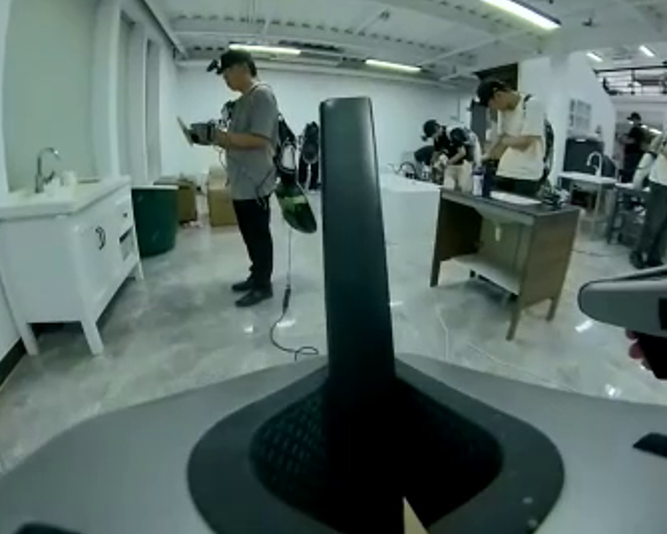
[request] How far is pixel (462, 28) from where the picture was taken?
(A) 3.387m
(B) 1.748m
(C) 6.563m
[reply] (A)
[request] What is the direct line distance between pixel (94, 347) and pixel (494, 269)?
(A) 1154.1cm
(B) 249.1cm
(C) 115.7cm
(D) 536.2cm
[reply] (B)
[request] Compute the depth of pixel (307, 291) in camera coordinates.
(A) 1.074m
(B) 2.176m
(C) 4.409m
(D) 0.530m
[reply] (B)
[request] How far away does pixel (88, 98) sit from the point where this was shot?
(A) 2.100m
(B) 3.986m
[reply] (A)
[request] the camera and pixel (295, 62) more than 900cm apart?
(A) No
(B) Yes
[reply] (A)
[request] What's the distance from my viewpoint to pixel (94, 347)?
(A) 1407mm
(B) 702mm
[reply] (A)
